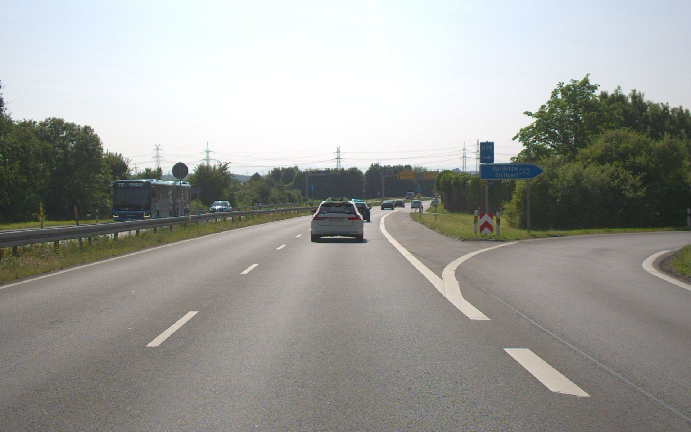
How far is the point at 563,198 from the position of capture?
6403cm

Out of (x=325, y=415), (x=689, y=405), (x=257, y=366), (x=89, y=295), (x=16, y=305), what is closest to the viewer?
(x=325, y=415)

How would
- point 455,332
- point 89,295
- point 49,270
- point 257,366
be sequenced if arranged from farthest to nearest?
point 49,270 > point 89,295 > point 455,332 > point 257,366

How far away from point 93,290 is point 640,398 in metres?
12.2

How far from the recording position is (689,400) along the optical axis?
31.6 feet

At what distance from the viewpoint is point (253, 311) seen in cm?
1660

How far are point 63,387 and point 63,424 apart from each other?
1708 millimetres

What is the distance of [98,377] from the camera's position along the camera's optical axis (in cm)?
1045

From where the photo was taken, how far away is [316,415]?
8.69 meters

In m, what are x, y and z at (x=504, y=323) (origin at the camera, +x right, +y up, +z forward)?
(1.99, -1.37, 15.20)

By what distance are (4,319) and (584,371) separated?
7.64m

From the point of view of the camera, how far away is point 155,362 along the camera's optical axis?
37.4 feet

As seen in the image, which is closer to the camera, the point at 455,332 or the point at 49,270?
the point at 455,332

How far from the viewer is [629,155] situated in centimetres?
6647

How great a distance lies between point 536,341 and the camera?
1329cm

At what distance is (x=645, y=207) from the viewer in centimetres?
6283

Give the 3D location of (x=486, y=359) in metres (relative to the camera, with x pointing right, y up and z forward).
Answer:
(1.36, -1.40, 11.74)

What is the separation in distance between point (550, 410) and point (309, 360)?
10.8 feet

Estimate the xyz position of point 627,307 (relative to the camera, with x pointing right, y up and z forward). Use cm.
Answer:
(415, -139, 1803)

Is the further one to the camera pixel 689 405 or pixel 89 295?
pixel 89 295

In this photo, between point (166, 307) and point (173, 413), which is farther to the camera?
point (166, 307)

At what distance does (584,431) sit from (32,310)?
33.1 feet

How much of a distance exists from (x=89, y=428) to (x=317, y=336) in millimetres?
5531
